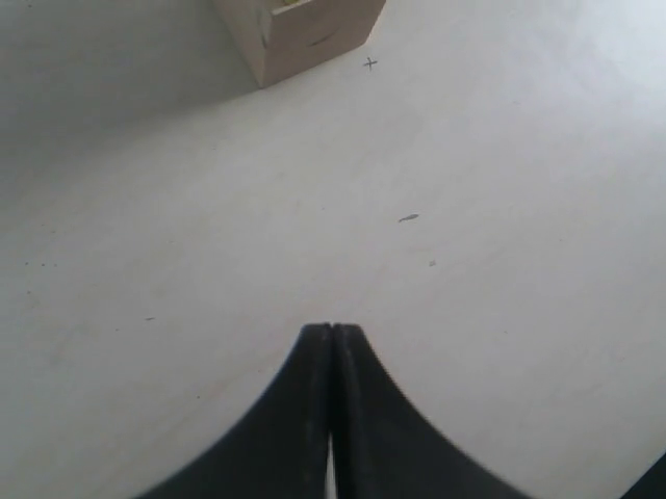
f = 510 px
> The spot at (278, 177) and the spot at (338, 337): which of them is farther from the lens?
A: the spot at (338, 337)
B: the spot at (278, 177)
B
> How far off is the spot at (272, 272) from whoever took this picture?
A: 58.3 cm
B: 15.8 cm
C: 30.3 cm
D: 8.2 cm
C
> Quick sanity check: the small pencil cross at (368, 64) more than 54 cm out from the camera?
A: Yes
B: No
B
